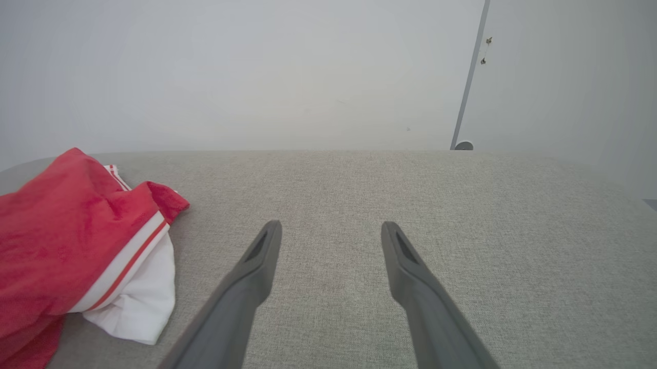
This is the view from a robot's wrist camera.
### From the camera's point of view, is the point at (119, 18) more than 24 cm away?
yes

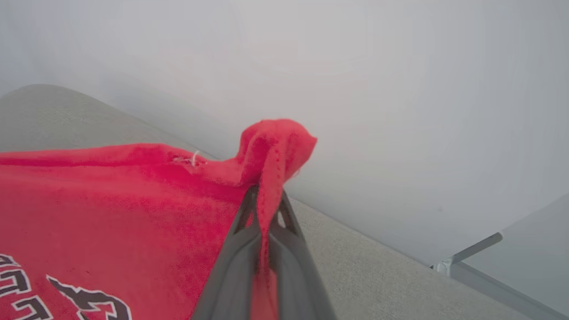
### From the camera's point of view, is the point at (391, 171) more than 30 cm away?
yes

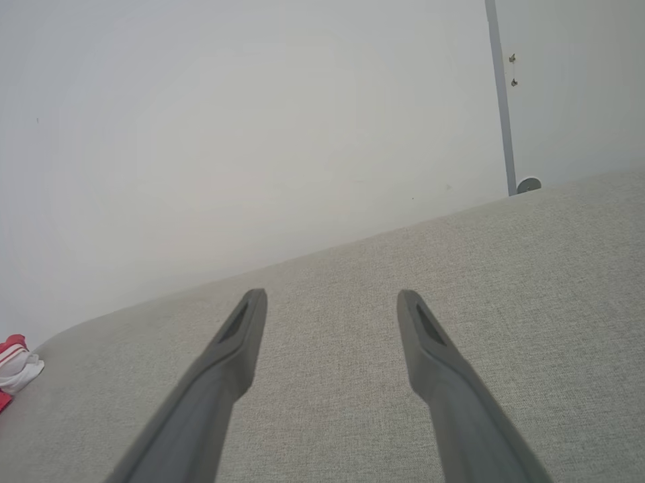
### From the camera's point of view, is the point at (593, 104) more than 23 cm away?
yes

